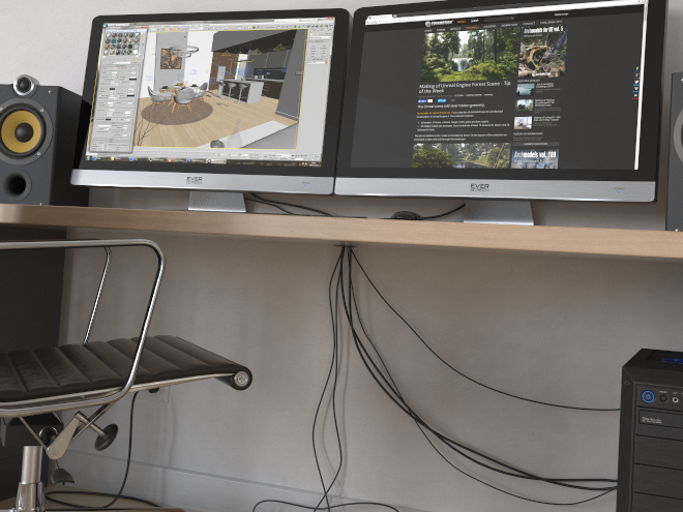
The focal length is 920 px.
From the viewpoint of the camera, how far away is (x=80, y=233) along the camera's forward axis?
2.59 metres

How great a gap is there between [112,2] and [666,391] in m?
1.86

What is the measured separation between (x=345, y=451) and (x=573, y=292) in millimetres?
678

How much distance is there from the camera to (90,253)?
8.46ft

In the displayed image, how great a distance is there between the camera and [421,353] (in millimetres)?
2214

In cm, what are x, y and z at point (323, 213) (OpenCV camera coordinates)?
(-5, -11, 228)

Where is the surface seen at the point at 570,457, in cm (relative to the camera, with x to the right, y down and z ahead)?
(51, 45, 208)

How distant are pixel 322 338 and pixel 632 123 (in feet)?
2.99

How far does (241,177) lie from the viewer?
87.6 inches

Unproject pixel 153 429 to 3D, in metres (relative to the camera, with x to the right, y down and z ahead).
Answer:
(-0.51, 0.47, 2.48)

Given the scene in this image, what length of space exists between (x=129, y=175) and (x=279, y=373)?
633mm

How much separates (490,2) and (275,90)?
21.8 inches

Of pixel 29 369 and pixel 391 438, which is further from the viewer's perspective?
pixel 391 438

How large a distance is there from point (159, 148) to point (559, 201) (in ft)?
3.27

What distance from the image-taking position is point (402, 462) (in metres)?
2.23

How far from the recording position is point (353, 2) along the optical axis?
7.55ft

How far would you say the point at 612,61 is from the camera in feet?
6.26

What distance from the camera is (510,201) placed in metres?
2.10

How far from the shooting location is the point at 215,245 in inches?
95.7

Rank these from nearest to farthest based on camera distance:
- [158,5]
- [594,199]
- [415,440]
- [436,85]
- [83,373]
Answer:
[83,373], [594,199], [436,85], [415,440], [158,5]

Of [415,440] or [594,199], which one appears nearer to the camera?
[594,199]

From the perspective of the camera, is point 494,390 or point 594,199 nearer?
point 594,199

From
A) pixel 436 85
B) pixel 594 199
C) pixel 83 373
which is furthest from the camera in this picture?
pixel 436 85
